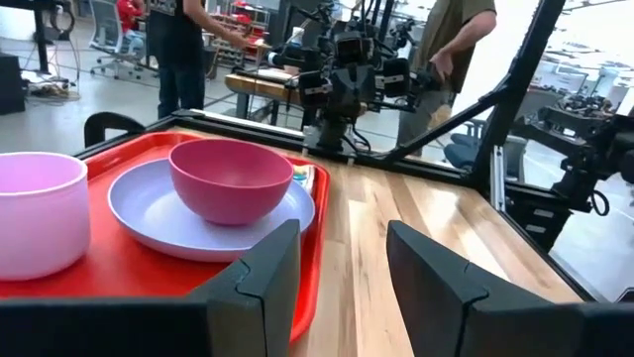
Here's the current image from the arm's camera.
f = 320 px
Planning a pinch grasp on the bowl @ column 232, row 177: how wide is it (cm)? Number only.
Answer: 12.7
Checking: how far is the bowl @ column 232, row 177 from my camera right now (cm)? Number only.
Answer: 45.2
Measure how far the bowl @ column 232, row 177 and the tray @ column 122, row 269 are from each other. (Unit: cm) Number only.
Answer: 18.3
